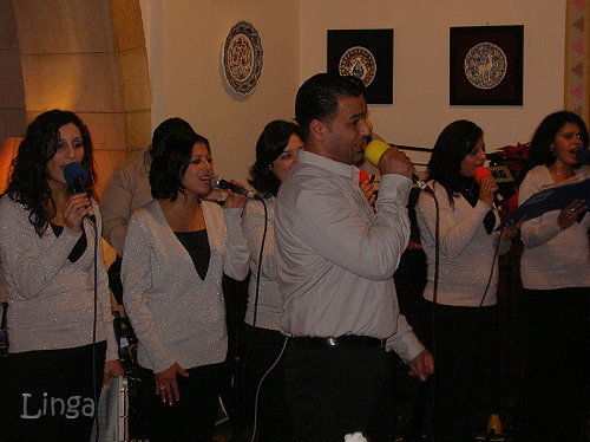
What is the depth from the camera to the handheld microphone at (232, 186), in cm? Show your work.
Edge pixels: (210, 184), (260, 197)
True span across the line of sight ≈ 19.0 cm
Span in the image = √((260 - 210)² + (197 - 184)²) = 52 px
Focal length ≈ 1310 px
Distance = focal length · true span / span in the image = 1310 · 19.0 / 52 = 478.7 cm
